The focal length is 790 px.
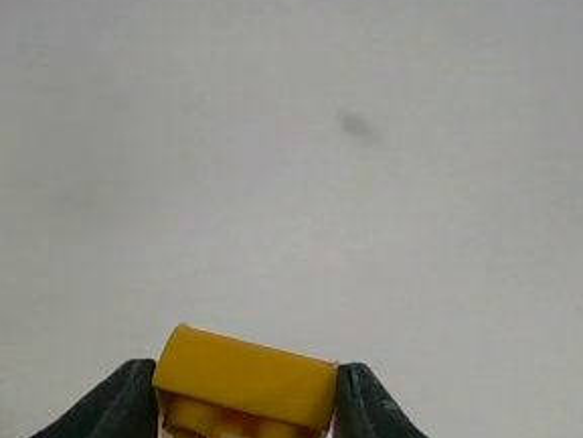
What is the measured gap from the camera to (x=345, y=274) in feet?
1.17

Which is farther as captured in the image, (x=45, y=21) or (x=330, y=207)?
(x=330, y=207)

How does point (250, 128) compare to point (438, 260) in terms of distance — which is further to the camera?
point (438, 260)

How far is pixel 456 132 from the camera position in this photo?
395 millimetres

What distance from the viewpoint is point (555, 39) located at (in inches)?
17.02

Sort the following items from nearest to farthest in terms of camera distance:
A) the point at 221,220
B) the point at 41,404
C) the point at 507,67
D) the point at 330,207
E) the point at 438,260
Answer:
the point at 41,404 < the point at 221,220 < the point at 330,207 < the point at 438,260 < the point at 507,67

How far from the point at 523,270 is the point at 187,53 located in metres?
0.20

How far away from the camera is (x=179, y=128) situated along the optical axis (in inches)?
12.94

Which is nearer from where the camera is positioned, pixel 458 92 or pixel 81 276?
pixel 81 276

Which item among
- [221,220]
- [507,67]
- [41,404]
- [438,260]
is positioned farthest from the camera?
[507,67]

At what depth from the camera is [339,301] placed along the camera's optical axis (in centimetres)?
35.4

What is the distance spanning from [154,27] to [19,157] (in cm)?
7.8

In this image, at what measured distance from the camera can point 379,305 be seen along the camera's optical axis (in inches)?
14.32

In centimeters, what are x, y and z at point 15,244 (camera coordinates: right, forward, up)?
(-10.4, 29.3, -1.0)

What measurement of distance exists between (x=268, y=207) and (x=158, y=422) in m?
0.21

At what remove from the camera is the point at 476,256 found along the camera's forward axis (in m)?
0.39

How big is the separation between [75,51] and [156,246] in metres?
0.08

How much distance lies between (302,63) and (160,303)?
0.12 m

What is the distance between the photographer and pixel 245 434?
0.436 ft

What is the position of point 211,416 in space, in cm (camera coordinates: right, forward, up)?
(-1.4, 13.3, -3.4)

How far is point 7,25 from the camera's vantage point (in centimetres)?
30.2

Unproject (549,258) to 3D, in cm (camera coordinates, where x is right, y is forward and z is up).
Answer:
(13.4, 41.4, -2.1)

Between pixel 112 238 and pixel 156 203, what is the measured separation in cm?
2.3
